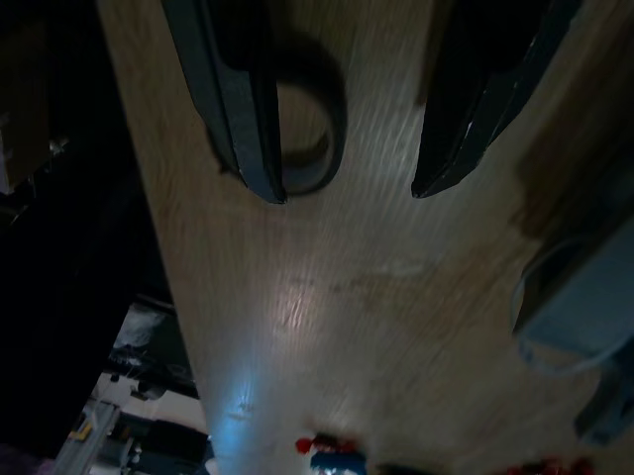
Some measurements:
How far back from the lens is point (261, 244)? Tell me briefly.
0.191 m, roughly.
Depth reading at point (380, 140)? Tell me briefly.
Point (380, 140) sits about 0.136 m away.
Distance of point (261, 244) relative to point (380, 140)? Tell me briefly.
Around 0.082 m, point to point.
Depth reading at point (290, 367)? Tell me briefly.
Its depth is about 0.296 m.
